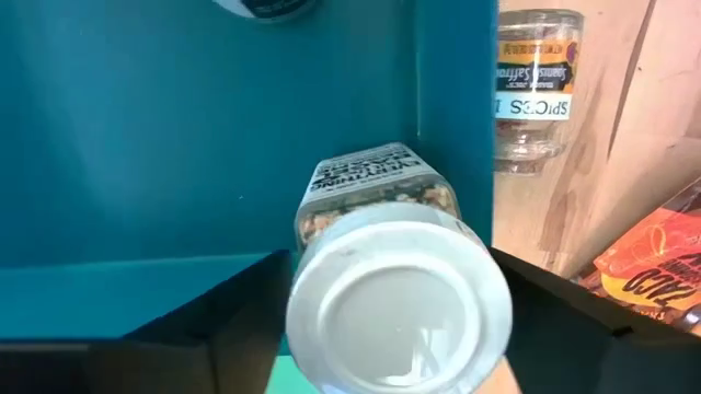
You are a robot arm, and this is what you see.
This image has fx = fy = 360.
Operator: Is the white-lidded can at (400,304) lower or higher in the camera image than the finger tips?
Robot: Lower.
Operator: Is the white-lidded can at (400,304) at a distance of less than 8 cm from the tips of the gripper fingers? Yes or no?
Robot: Yes.
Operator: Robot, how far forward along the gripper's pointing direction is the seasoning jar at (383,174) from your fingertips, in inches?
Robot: 0.4 in.
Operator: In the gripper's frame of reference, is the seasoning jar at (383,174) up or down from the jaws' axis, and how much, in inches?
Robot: Up: 1.0 in.
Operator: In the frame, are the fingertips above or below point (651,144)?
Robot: Below.
